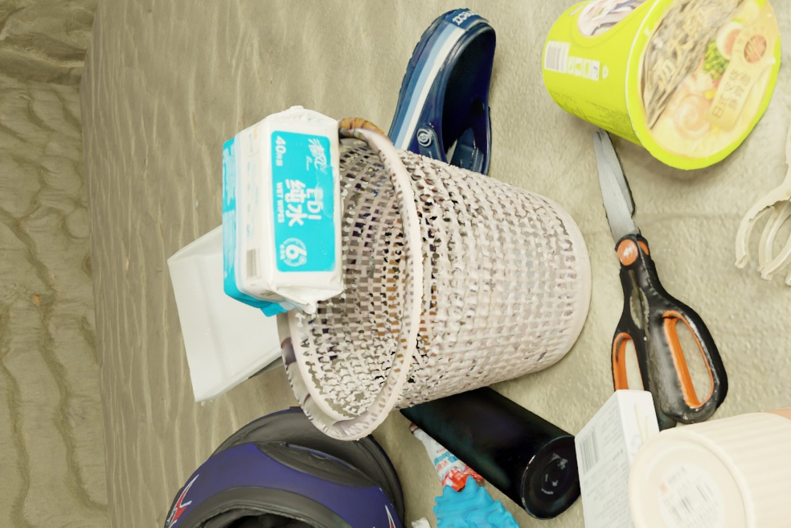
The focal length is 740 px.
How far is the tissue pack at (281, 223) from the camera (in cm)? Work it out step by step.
Edges: (280, 111), (285, 311)
Physical size across the line of sight ~ 13.8 cm
Apparent size = sqrt((285 - 280)**2 + (311 - 111)**2) = 200 px
Depth = focal length * physical size / apparent size = 740 * 13.8 / 200 = 51.1 cm
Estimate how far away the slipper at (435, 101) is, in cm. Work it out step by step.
Edges: (457, 8), (459, 168)
Physical size across the line of sight ~ 14.5 cm
Apparent size = sqrt((459 - 457)**2 + (168 - 8)**2) = 160 px
Depth = focal length * physical size / apparent size = 740 * 14.5 / 160 = 67.1 cm
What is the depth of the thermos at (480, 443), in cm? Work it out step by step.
Edges: (420, 403), (566, 510)
Physical size across the line of sight ~ 15.9 cm
Apparent size = sqrt((566 - 420)**2 + (510 - 403)**2) = 181 px
Depth = focal length * physical size / apparent size = 740 * 15.9 / 181 = 65.0 cm
